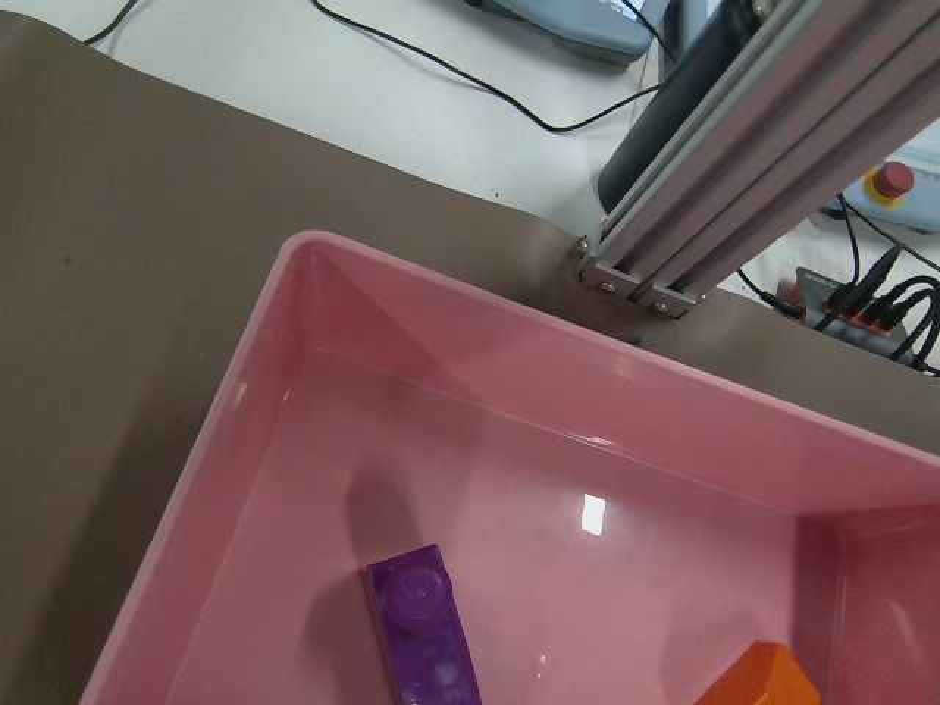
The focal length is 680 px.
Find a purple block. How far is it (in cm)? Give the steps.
Position in the image: (409, 588)
Opposite edges: (380, 644), (460, 623)
Size in the image = √((460 − 380)² + (644 − 623)²) = 83 px
Actual size ≈ 3.3 cm
Depth = focal length × actual size / size in the image = 680 × 3.3 / 83 = 27.0 cm
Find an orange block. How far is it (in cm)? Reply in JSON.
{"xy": [765, 676], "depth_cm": 30.7}
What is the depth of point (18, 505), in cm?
29.0
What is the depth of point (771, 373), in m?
0.399
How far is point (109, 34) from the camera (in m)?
0.497
